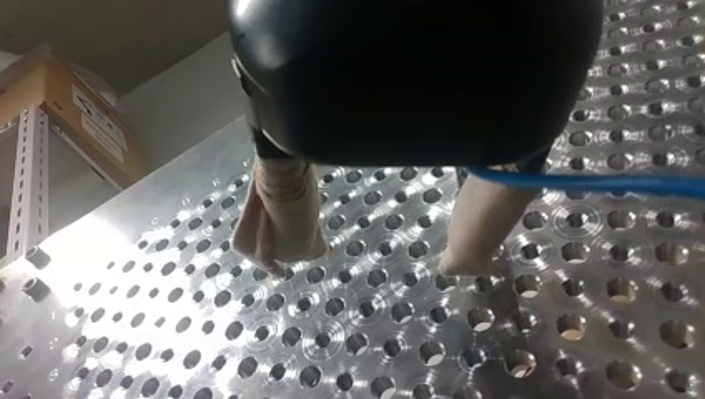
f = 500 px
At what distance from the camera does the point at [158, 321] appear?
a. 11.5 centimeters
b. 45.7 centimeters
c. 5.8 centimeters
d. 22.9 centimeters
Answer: d. 22.9 centimeters
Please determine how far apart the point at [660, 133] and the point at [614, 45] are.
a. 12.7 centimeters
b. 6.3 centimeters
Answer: b. 6.3 centimeters
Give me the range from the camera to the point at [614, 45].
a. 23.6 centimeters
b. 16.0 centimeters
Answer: a. 23.6 centimeters
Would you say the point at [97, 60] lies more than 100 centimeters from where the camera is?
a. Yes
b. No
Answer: a. Yes
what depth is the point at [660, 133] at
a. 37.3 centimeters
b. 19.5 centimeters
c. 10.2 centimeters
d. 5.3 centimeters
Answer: b. 19.5 centimeters
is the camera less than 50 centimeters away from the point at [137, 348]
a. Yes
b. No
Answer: a. Yes
